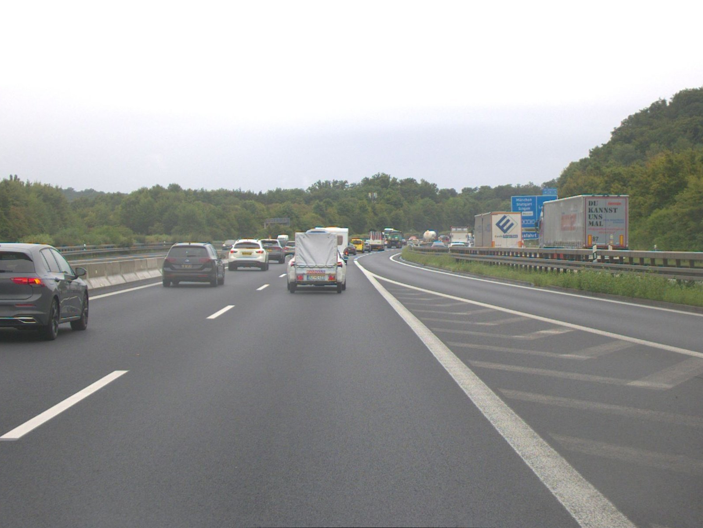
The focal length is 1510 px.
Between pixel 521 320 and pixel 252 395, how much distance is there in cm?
1479

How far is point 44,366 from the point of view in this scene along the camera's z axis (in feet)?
58.5

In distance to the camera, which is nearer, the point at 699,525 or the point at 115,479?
the point at 699,525

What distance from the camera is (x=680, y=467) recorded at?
10280 millimetres

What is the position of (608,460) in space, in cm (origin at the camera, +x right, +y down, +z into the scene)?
(178, 135, 1045)

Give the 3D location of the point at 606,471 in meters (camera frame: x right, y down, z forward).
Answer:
(1.68, 1.36, 9.93)

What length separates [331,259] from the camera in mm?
43449

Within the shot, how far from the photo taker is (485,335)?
2475 centimetres

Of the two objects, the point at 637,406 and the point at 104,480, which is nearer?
the point at 104,480

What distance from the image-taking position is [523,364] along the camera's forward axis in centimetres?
1878

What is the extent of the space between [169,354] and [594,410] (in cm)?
779

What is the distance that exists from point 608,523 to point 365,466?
233 cm

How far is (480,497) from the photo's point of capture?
904cm

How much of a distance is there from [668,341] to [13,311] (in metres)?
9.93

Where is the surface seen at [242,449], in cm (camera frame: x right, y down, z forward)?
(-78, 131, 1078)

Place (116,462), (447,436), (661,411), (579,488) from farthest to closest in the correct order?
1. (661,411)
2. (447,436)
3. (116,462)
4. (579,488)

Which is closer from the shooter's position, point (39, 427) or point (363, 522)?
point (363, 522)

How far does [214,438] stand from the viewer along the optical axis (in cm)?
1153

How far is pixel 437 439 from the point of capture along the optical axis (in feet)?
37.6

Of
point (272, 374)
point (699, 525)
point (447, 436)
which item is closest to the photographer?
point (699, 525)

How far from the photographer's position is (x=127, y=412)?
13.2 meters

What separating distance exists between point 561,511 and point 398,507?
0.95 meters

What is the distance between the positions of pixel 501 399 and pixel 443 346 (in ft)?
23.1
